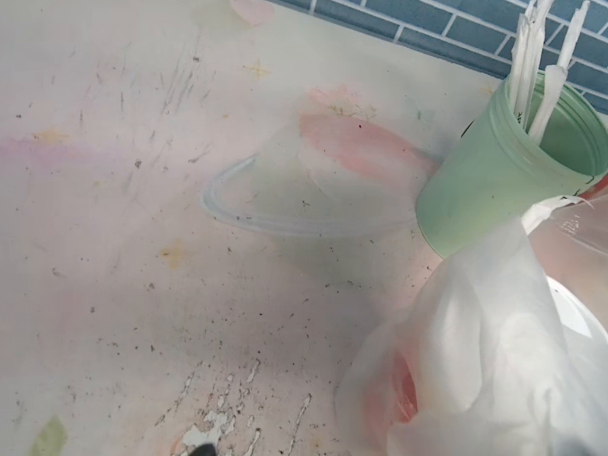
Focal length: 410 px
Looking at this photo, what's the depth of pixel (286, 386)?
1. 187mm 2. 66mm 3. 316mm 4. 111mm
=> 3.
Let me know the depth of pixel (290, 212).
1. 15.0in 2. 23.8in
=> 1.
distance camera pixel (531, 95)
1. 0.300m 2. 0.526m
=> 1.
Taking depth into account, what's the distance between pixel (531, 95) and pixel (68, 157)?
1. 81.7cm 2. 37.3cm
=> 2.
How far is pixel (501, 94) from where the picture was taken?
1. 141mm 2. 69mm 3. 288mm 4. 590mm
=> 3.
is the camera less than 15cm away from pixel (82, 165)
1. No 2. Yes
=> 1.
